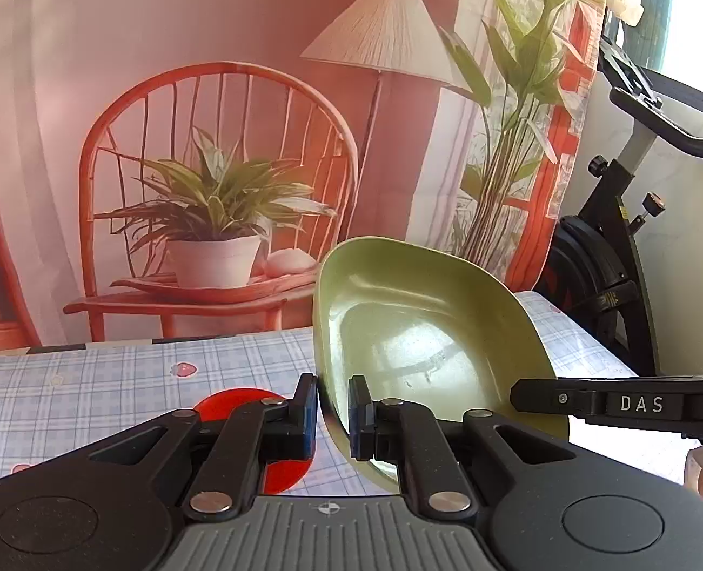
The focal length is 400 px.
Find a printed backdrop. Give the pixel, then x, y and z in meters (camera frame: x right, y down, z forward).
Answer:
(229, 84), at (-0.152, -0.257, 0.453)

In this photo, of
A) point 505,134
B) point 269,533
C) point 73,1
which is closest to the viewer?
point 269,533

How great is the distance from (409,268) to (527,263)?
74.5 cm

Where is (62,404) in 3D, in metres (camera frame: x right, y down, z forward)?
(-0.318, 0.133, 0.350)

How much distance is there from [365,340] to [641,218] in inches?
33.83

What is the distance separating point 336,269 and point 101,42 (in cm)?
43.3

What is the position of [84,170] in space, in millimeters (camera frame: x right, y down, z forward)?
(-351, -153, 432)

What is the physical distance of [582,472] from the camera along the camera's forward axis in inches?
2.47

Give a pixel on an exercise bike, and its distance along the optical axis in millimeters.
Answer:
[624, 224], 775 millimeters

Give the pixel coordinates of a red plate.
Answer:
(291, 472)

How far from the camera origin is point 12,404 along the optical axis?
1.064 ft

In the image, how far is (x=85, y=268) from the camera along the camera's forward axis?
51.2 cm

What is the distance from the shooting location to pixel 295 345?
0.512 m

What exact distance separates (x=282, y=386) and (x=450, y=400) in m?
0.288

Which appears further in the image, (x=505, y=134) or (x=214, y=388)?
(x=505, y=134)

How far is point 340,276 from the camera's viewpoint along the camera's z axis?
0.670 ft

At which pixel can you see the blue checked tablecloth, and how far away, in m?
(94, 397), 0.371 m

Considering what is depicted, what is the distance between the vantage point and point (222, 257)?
1.937 feet

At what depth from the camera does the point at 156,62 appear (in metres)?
0.397

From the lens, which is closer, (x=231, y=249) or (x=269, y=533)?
(x=269, y=533)

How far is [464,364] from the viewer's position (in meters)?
0.216
